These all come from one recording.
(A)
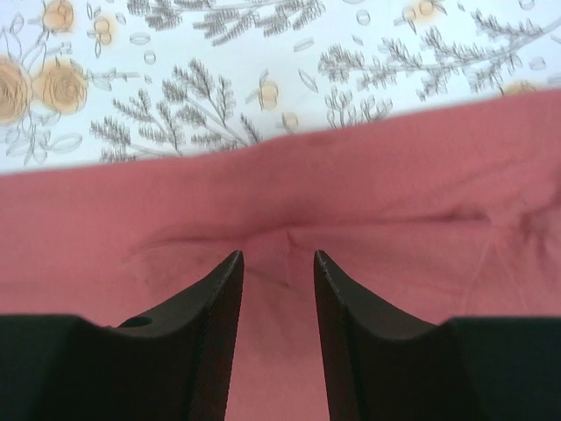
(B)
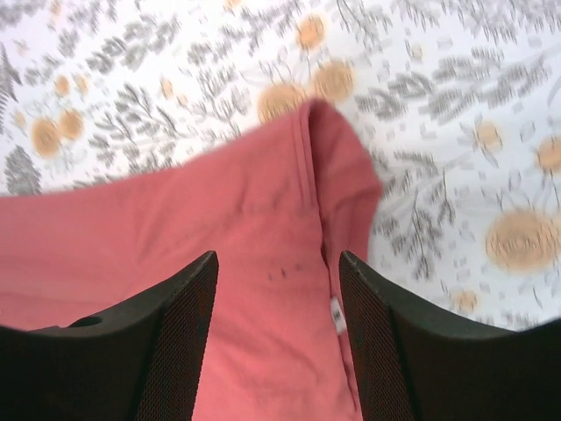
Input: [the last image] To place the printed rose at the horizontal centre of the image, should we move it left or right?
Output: left
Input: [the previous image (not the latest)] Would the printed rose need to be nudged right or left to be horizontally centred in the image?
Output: right
